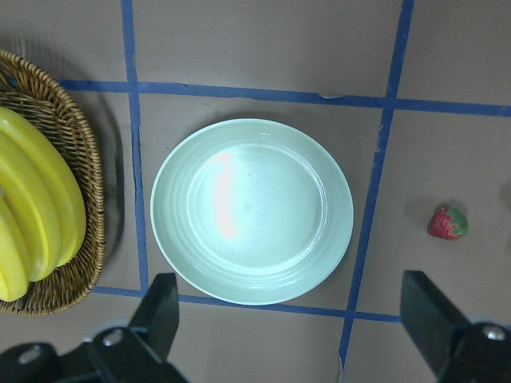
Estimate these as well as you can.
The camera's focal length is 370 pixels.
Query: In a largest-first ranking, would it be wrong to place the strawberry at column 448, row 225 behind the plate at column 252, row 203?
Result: no
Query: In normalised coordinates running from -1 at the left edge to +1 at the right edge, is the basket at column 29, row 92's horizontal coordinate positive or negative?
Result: negative
